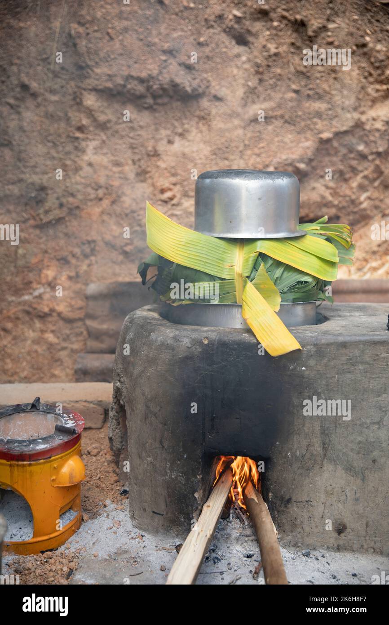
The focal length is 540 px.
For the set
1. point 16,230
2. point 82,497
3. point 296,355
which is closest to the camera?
point 296,355

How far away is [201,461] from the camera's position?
2531 millimetres

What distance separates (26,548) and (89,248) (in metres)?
2.75

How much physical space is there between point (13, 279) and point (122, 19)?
238 centimetres

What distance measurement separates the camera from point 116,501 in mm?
3004

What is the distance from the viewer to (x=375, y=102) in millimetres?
4758

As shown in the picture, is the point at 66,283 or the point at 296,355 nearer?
the point at 296,355

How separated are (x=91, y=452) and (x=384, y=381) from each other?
6.49 feet

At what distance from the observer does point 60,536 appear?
8.45 ft

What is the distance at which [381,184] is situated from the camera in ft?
16.3

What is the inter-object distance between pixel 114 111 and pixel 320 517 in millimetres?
3681

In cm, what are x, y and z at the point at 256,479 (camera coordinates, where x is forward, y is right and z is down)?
(272, 31, 85)

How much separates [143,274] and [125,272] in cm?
157

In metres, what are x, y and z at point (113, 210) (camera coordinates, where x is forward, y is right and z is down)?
(4.71, -0.71, -0.89)

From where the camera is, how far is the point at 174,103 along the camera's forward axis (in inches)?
185

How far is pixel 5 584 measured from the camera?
89.7 inches

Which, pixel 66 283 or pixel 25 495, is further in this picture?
pixel 66 283

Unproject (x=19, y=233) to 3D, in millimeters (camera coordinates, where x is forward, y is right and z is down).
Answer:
(4629, -1506, -684)

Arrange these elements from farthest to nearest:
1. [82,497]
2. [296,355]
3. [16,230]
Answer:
[16,230] → [82,497] → [296,355]

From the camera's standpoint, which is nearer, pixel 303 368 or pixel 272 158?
pixel 303 368

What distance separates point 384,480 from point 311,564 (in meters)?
0.51

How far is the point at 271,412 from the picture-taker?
2.44 meters

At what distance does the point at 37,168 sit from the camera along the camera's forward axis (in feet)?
15.2
